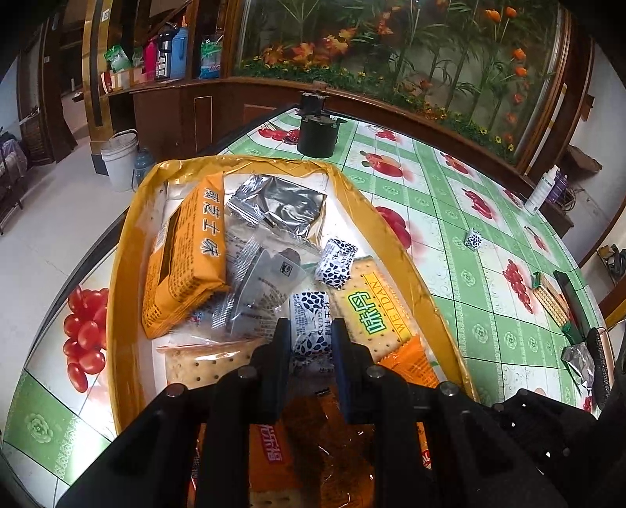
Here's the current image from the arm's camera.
Okay, the spot at [270, 124] versus the black canister at [317, 135]: which one's closer to the camera?
1: the black canister at [317, 135]
2: the spot at [270, 124]
-> 1: the black canister at [317, 135]
Find the distance between the counter at [462, 250] and the camera.
1: 9.2 centimeters
2: 15.4 centimeters
3: 25.8 centimeters
-> 3: 25.8 centimeters
Tell me the distance from the viewpoint to the small blue-and-white patterned candy at [311, 317].
1: 12.2 centimeters
2: 7.7 centimeters
-> 1: 12.2 centimeters
Report the point-to-point distance between the yellow-rimmed tray at [129, 250] and the weidan cracker pack at [378, 309].
1: 71.4 centimeters
2: 27.2 centimeters
3: 44.1 centimeters
4: 16.8 centimeters
-> 4: 16.8 centimeters
Depth reading at the silver foil pack at [282, 203]?
1: 13.0 centimeters
2: 20.0 centimeters
-> 2: 20.0 centimeters
